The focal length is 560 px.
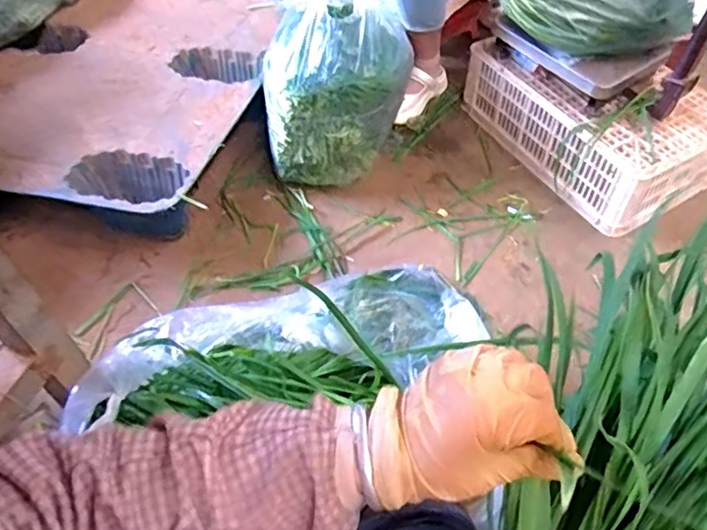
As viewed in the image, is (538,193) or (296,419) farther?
(538,193)

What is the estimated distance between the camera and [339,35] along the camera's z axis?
1.038 meters

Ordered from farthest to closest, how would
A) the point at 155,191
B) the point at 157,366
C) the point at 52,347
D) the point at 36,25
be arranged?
1. the point at 36,25
2. the point at 155,191
3. the point at 52,347
4. the point at 157,366

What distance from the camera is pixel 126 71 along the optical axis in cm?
138.4

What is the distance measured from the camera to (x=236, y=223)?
4.223ft

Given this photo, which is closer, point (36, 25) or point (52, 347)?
point (52, 347)

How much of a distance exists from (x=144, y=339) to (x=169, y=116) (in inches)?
25.42

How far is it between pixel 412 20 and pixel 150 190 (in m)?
0.654

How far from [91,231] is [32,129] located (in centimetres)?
24.8

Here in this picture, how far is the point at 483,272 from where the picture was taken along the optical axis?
1.132 metres

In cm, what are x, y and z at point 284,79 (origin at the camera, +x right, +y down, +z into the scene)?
(-12.8, -36.0, 110.2)

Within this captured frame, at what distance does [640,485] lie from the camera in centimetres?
30.8

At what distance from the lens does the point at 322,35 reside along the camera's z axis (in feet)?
3.419

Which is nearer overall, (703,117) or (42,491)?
(42,491)

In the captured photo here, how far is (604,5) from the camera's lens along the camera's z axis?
1.111 m

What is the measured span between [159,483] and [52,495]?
0.049m

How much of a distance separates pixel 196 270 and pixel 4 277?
18.32 inches

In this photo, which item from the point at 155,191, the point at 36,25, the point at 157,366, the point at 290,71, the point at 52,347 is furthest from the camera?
the point at 36,25

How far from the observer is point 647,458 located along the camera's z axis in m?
0.310

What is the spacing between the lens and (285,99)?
1.114 m

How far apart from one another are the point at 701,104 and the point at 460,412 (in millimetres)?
1233

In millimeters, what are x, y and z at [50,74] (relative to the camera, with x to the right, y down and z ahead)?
(-690, -444, 1391)

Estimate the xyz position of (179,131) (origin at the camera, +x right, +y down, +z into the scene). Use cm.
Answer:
(-35.1, -27.6, 120.6)
